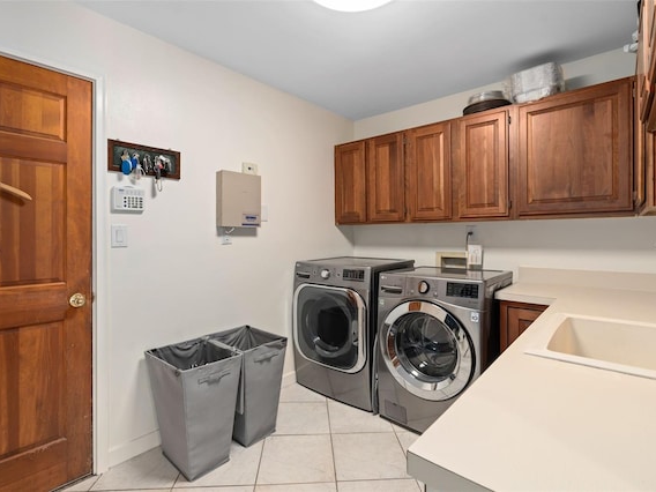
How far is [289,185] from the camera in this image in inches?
109

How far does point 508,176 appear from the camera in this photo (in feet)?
7.24

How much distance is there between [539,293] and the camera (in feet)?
6.39

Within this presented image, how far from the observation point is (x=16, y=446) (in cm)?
155

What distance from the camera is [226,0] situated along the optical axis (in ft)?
5.41

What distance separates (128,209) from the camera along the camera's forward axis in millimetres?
1838

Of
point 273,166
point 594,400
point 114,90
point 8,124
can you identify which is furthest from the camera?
point 273,166

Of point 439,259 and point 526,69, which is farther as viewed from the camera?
point 439,259

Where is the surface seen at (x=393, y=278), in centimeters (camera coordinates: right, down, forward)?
(42, 21, 224)

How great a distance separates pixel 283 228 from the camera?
2720 mm

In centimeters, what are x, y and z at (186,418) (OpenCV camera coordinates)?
(-69, 84, 167)

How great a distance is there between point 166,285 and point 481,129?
2.23 meters

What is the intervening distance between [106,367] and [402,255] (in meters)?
2.29

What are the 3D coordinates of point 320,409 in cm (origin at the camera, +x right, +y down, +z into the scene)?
(-5, 115, 242)

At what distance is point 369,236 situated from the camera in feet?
10.9

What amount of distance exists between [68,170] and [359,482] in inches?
82.1

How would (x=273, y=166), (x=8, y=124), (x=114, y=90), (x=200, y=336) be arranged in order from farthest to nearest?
(x=273, y=166) > (x=200, y=336) > (x=114, y=90) > (x=8, y=124)

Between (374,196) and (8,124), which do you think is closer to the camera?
(8,124)

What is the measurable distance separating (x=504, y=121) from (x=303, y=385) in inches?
94.1

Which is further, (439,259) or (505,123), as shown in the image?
(439,259)

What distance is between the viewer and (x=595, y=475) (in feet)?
1.61

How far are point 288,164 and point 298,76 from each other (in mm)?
641

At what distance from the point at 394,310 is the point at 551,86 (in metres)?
1.66
